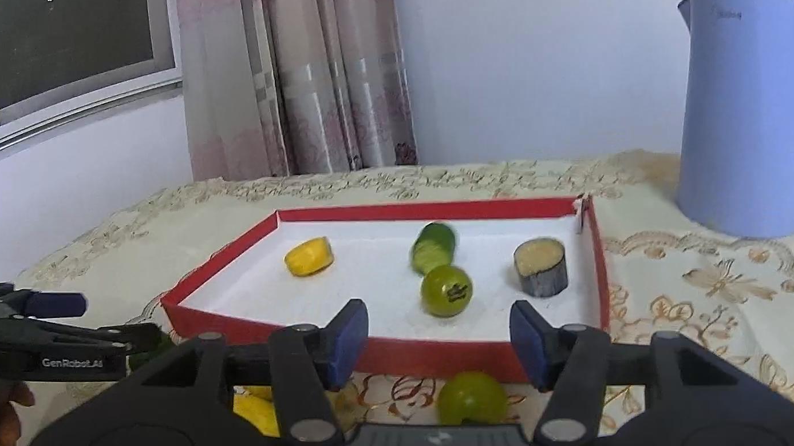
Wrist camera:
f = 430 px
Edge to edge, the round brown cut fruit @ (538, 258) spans 3.3 cm.
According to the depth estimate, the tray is 34.0 cm from the camera.
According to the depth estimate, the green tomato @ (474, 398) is 18.2 cm from the camera.
